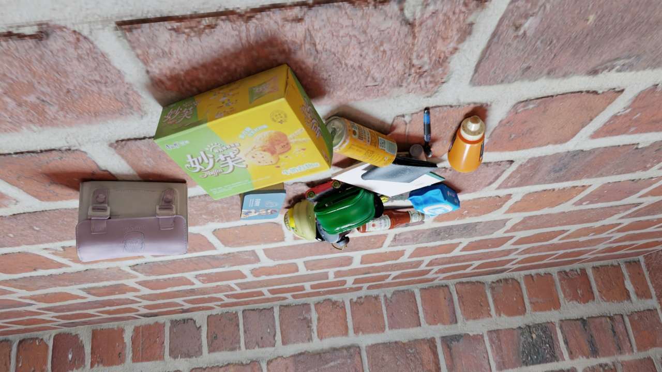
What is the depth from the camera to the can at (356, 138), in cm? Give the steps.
Edge pixels: (325, 124), (397, 149)
Real span parallel to the image plane: about 13.1 cm
Span in pixels = sqrt((397 - 325)^2 + (149 - 124)^2) = 76 px
Focal length: about 470 px
Depth = focal length * real span / span in pixels = 470 * 13.1 / 76 = 81.0 cm
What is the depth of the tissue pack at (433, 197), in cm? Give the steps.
Edge pixels: (413, 206), (457, 194)
Real span parallel to the image plane: about 11.7 cm
Span in pixels = sqrt((457 - 413)^2 + (206 - 194)^2) = 46 px
Depth = focal length * real span / span in pixels = 470 * 11.7 / 46 = 119.5 cm
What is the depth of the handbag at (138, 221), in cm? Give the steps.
Edge pixels: (76, 225), (188, 225)
Real span parallel to the image plane: about 21.7 cm
Span in pixels = 188 - 76 = 112 px
Depth = focal length * real span / span in pixels = 470 * 21.7 / 112 = 91.1 cm
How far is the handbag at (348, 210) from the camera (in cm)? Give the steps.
Edge pixels: (316, 219), (374, 195)
Real span parallel to the image plane: about 14.4 cm
Span in pixels = sqrt((374 - 316)^2 + (219 - 195)^2) = 63 px
Depth = focal length * real span / span in pixels = 470 * 14.4 / 63 = 107.4 cm
